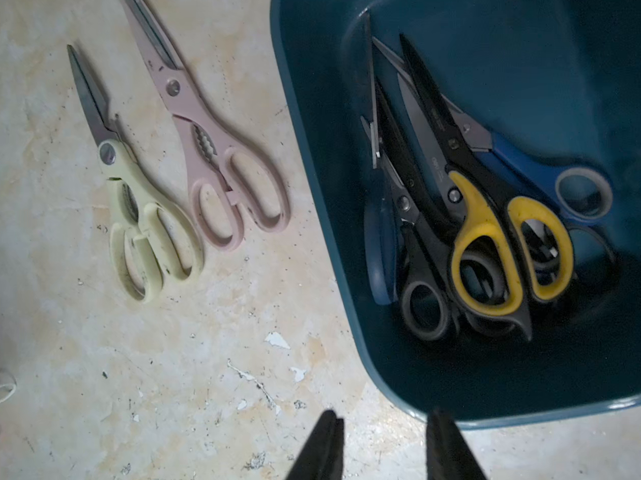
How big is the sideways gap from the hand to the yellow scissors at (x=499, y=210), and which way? right by 7.1 centimetres
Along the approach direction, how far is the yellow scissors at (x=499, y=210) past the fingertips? around 10.9 centimetres
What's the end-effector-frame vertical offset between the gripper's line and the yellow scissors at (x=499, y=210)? up by 1.7 centimetres
